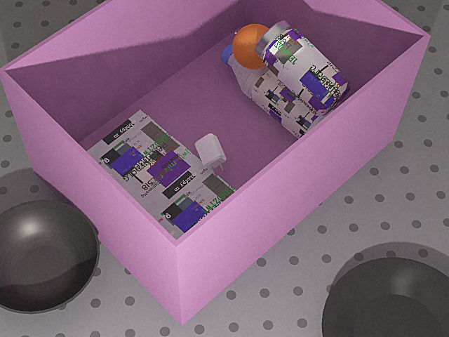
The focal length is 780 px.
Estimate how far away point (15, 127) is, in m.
1.101
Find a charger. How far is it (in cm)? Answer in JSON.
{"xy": [210, 152], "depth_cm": 102.6}
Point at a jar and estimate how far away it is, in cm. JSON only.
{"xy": [302, 68], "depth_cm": 97.2}
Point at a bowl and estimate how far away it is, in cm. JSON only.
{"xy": [45, 255], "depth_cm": 99.4}
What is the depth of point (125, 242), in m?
0.912
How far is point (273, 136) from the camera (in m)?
1.098
